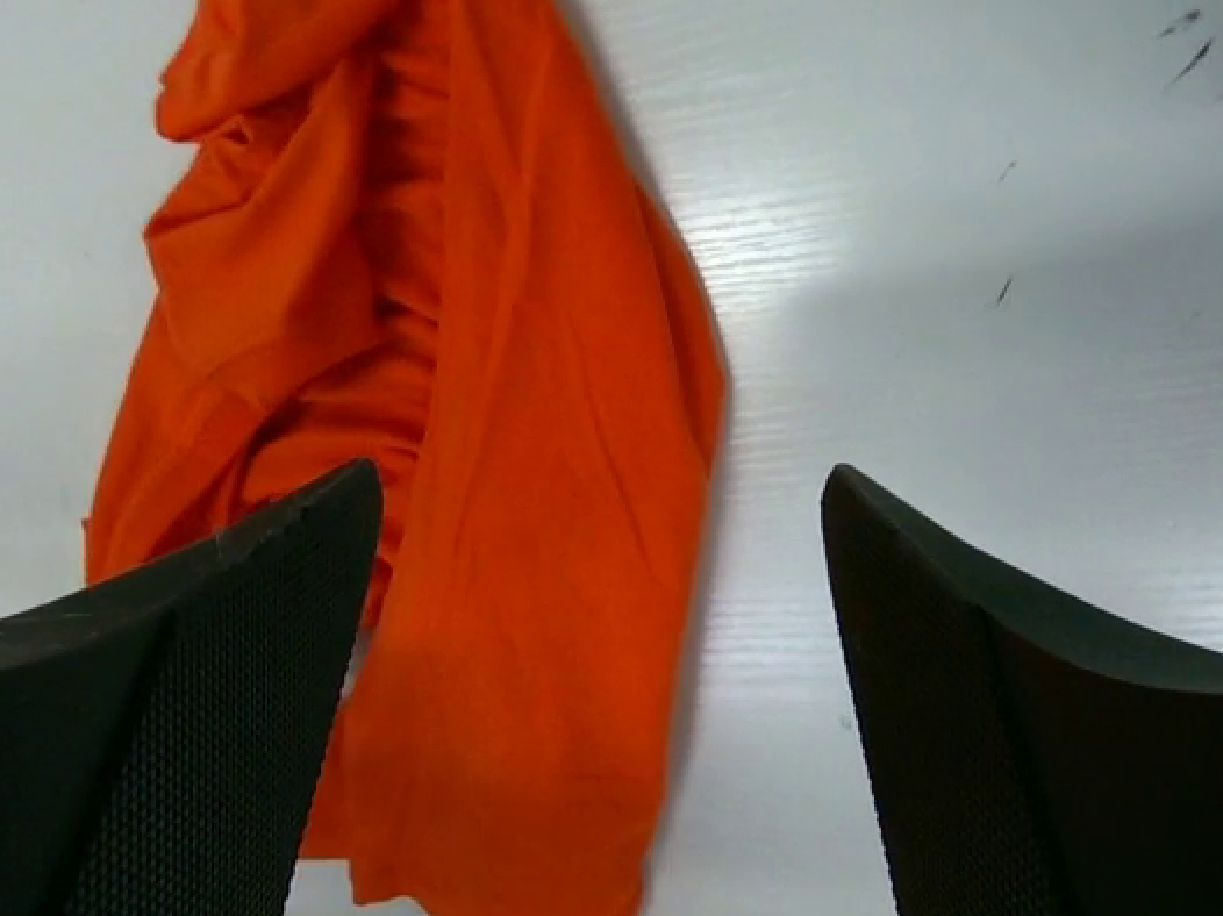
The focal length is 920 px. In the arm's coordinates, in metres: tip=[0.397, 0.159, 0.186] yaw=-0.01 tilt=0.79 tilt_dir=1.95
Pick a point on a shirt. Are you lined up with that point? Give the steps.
Shirt: pixel (452, 419)
Where the gripper would land, going straight down: (801, 349)
Error right in the picture ≈ -0.123 m
Error up in the picture ≈ -0.029 m
Picture right, in the arm's axes = (cos(yaw), sin(yaw)) = (cos(-0.01), sin(-0.01)) = (1.000, -0.010)
Picture up, in the arm's axes = (-sin(yaw), cos(yaw)) = (0.010, 1.000)
Move = error right × picture right + error up × picture up = -0.123 × (1.000, -0.010) + (-0.029) × (0.010, 1.000) = (-0.123, -0.028) m
New position = tip + move = (0.397, 0.159) + (-0.123, -0.028) = (0.274, 0.131) m
Length of the move = √((-0.123)² + (-0.028)²) = 0.126 m
Lined up (within 0.02 m)? 0.126 ≥ 0.02, so no
